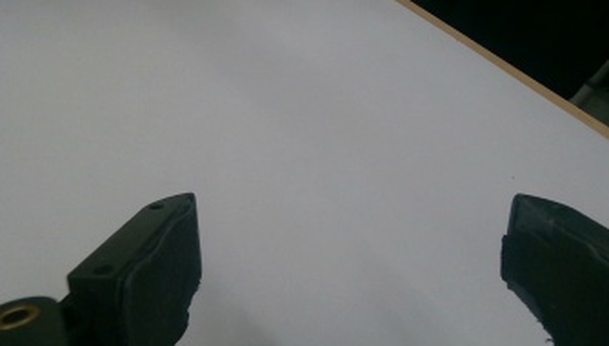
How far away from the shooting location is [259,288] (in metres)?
0.146

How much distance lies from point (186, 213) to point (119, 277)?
2.8 centimetres

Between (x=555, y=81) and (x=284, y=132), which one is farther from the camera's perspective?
(x=555, y=81)

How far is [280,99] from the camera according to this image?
0.788ft

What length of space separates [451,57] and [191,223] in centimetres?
35.4

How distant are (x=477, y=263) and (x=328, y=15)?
261mm

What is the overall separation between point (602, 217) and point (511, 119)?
102mm

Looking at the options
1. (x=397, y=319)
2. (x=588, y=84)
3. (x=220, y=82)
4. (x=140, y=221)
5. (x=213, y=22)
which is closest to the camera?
(x=140, y=221)

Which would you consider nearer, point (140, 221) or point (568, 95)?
point (140, 221)

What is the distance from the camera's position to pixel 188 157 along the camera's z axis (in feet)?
0.604

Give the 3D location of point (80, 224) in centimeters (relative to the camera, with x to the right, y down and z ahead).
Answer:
(-8.1, 1.9, 14.5)

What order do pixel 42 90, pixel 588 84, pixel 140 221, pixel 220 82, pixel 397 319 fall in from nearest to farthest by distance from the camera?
pixel 140 221
pixel 397 319
pixel 42 90
pixel 220 82
pixel 588 84

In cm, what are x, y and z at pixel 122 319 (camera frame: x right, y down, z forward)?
(-2.8, 2.3, 6.1)

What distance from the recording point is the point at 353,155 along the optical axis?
221 mm

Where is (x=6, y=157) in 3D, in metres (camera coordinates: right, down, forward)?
(-0.116, -0.006, 0.157)

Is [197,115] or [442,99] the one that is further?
[442,99]

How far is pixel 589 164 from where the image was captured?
0.300 m

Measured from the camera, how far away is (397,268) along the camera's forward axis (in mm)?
171

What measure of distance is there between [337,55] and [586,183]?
0.205m

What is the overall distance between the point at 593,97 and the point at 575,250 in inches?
65.68

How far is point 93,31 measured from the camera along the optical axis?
23.8 centimetres

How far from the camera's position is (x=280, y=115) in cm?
22.8

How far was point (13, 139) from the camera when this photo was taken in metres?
0.165
